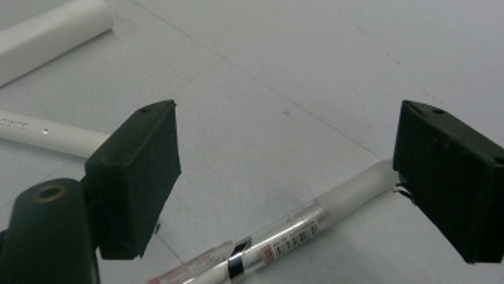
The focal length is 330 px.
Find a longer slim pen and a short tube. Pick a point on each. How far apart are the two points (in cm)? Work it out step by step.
Longer slim pen: pixel (21, 128), depth: about 14.5 cm
Short tube: pixel (21, 45), depth: about 17.4 cm
Gap in the image plane: about 4.7 cm
Depth gap = 17.4 - 14.5 = 2.9 cm
Distance = sqrt(gap in the image plane^2 + depth gap^2) = sqrt(4.7^2 + 2.9^2) = 5.5 cm
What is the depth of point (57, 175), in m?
0.144
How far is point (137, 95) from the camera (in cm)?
17.8
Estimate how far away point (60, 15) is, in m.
0.188
